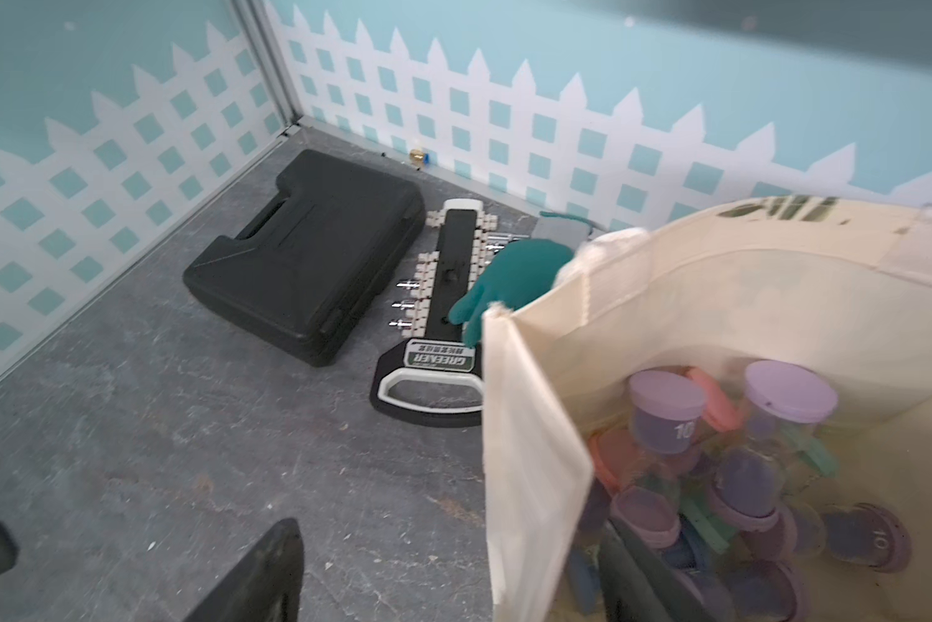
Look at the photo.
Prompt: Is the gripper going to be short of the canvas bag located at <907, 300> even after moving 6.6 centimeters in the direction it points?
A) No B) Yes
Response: B

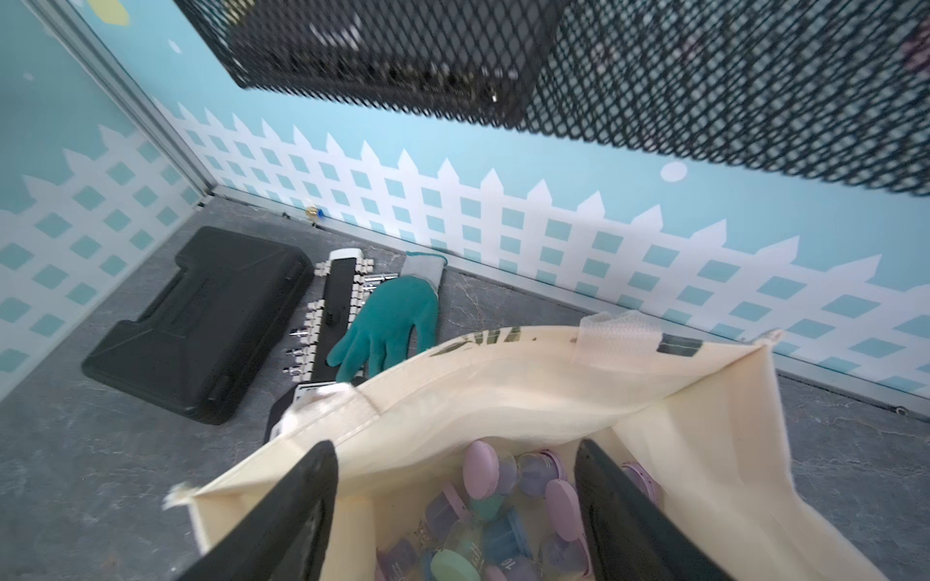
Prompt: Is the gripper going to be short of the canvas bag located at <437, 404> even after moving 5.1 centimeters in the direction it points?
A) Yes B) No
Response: A

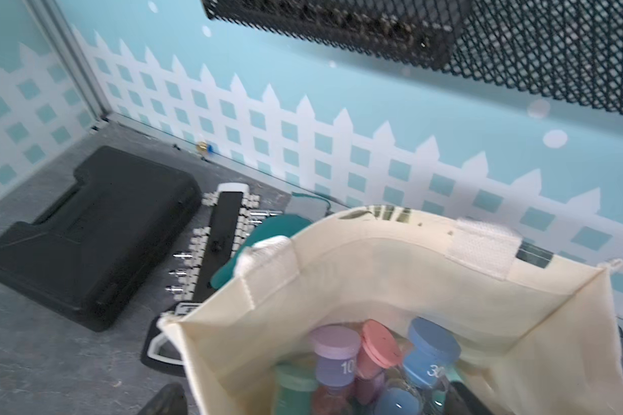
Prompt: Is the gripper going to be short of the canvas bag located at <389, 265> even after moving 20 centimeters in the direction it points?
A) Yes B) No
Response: B

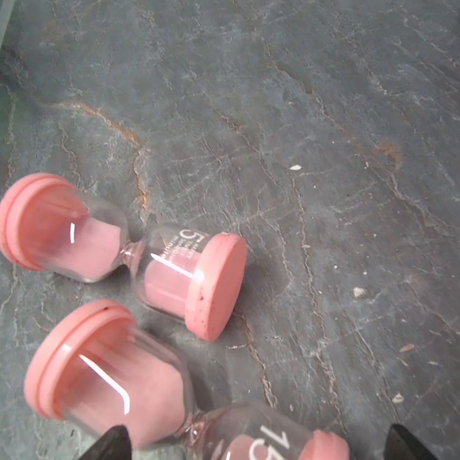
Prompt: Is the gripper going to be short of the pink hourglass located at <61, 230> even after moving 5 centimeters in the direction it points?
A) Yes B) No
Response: A

